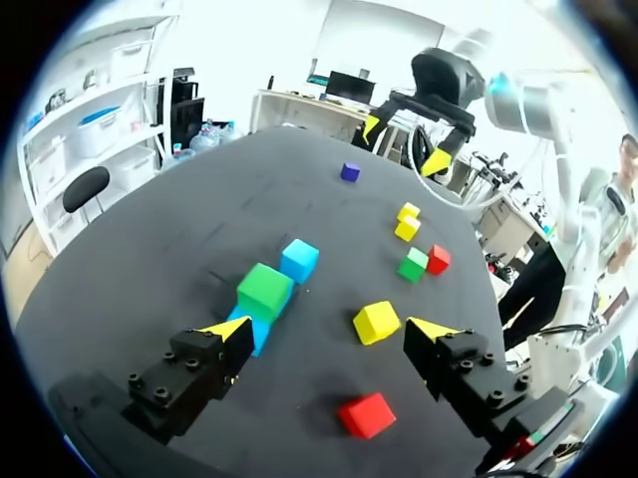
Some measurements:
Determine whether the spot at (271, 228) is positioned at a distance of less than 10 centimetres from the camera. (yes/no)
no
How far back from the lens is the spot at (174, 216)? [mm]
Roughly 237 millimetres.
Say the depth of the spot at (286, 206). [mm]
I'd estimate 318 millimetres.
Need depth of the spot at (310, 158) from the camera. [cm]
About 47.9 centimetres.
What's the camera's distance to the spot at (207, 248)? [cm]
Looks like 22.0 centimetres.
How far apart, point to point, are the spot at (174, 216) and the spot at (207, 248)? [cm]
8.7 centimetres
